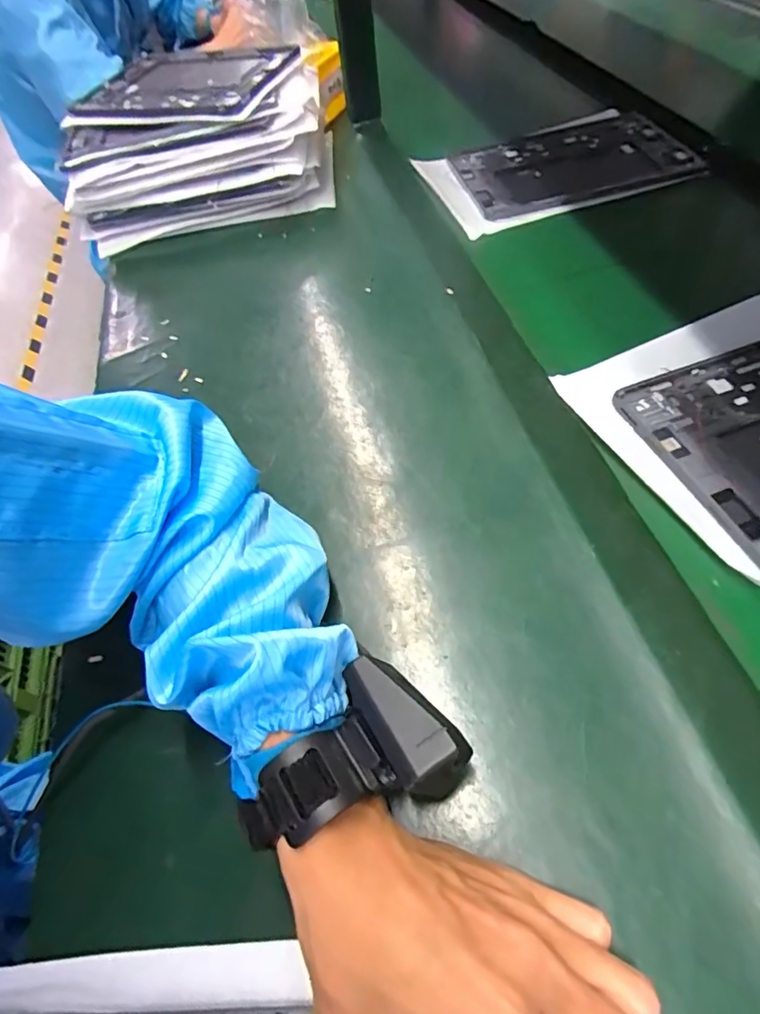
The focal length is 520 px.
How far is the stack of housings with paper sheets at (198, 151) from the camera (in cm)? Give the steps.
Edges: (61, 165), (325, 105)
Physical size ≈ 34.6 cm
Size in pixels = sqrt((325 - 61)^2 + (165 - 105)^2) = 271 px
Depth = focal length * physical size / size in pixels = 520 * 34.6 / 271 = 66.4 cm
